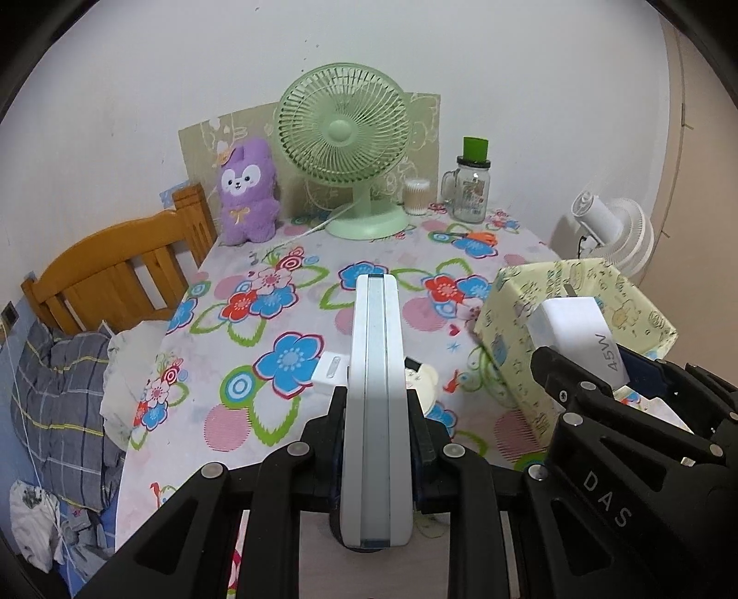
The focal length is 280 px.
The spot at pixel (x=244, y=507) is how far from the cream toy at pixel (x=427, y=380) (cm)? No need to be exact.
23 centimetres.
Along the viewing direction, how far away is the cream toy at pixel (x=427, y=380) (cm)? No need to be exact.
27 centimetres.
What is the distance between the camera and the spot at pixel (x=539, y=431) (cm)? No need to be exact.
21 centimetres.
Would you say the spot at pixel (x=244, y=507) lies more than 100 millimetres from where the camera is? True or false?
False.
